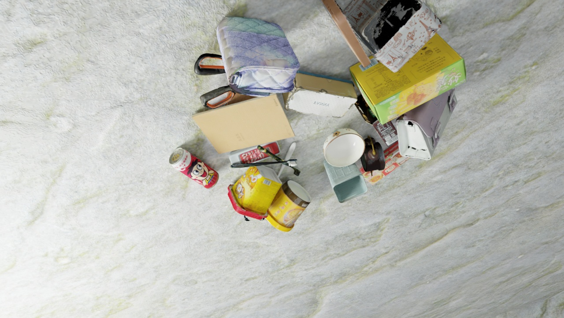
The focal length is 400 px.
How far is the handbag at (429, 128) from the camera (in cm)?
100.1
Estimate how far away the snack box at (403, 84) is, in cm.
92.5
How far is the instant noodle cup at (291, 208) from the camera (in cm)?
119.1
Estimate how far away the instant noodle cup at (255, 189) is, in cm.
112.1
